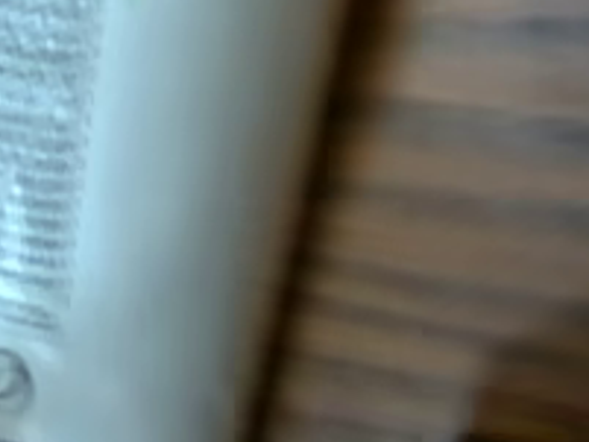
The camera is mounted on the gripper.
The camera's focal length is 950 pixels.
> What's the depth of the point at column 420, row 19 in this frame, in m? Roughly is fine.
~0.10 m
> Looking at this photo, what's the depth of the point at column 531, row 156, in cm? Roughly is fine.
~10 cm
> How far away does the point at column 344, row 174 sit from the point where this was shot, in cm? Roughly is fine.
~11 cm
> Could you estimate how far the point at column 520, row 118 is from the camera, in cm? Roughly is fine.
~10 cm
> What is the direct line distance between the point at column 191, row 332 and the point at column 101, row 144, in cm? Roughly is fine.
~2 cm
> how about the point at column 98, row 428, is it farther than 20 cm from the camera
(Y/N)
N
